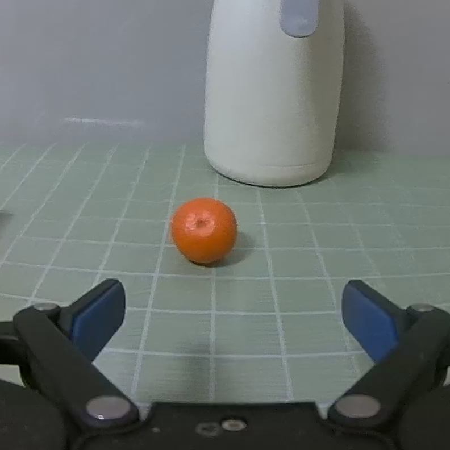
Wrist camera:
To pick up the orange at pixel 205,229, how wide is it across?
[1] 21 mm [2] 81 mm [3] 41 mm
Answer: 3
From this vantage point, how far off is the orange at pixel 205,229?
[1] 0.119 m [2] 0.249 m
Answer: 2
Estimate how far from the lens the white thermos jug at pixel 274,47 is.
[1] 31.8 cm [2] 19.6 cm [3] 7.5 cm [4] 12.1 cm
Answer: 1
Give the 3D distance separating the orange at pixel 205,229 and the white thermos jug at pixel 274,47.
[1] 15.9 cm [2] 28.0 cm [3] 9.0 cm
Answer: 1
